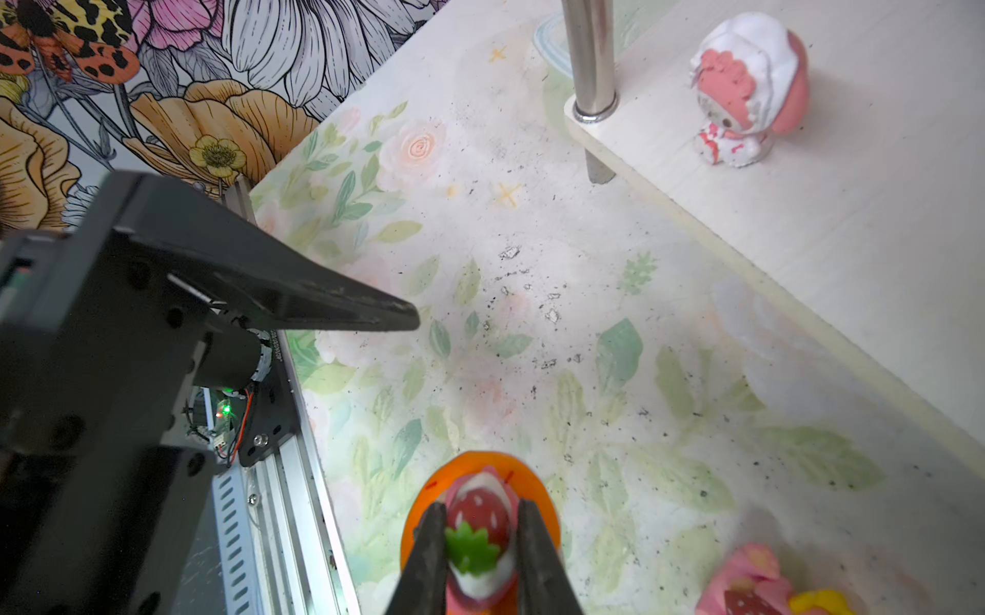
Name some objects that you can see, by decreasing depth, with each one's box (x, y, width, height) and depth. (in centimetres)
- pink and white figurine: [691, 13, 119, 154]; 14.8 cm
- orange round object: [400, 452, 161, 163]; 11.4 cm

